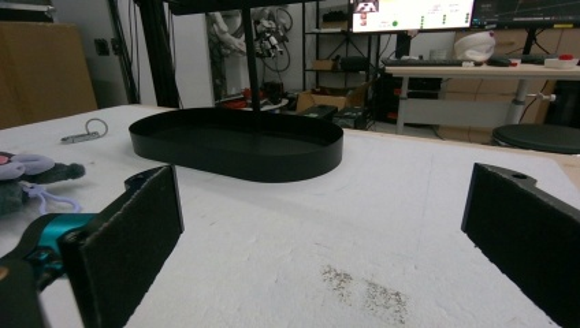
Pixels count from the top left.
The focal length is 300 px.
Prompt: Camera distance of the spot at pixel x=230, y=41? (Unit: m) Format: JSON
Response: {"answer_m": 2.765}

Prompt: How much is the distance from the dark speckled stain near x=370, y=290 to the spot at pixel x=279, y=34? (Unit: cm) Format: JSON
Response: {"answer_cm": 329.7}

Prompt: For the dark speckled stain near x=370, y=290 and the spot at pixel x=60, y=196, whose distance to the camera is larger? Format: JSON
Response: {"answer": "spot at pixel x=60, y=196"}

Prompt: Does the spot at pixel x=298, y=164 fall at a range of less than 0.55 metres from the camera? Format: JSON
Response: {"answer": true}

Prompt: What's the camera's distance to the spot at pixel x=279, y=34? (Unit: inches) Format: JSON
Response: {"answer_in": 123.4}

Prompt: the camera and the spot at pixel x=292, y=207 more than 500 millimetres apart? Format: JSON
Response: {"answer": false}

